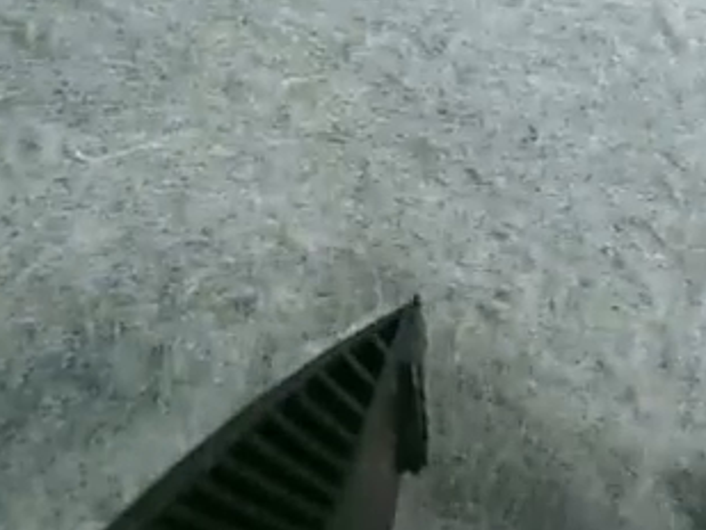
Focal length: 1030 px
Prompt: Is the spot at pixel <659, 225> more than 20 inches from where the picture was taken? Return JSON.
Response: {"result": false}

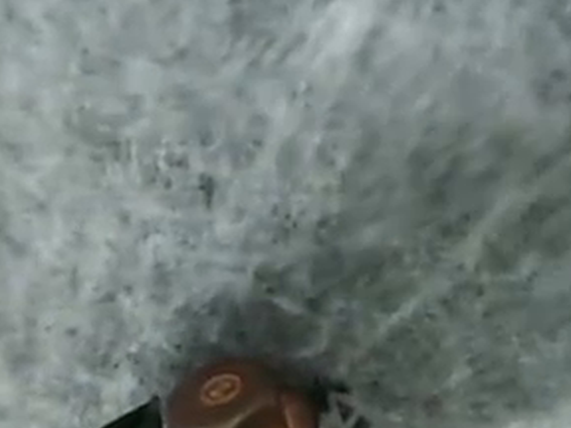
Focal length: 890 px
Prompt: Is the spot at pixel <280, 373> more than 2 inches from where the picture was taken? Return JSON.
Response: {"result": true}

